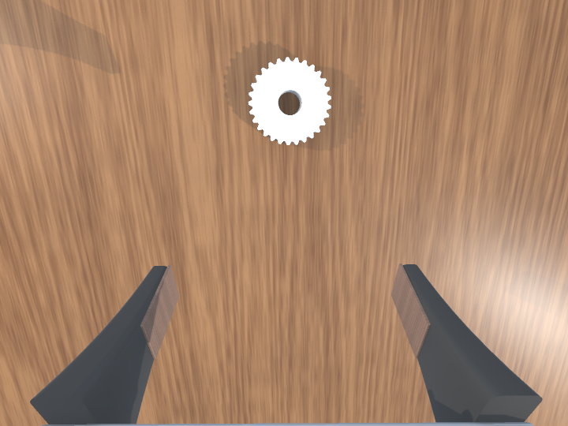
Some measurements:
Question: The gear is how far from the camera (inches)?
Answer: 7.0 inches.

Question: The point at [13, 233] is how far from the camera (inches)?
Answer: 8.2 inches.

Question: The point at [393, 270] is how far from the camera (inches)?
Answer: 9.0 inches.

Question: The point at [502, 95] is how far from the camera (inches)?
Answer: 7.8 inches.

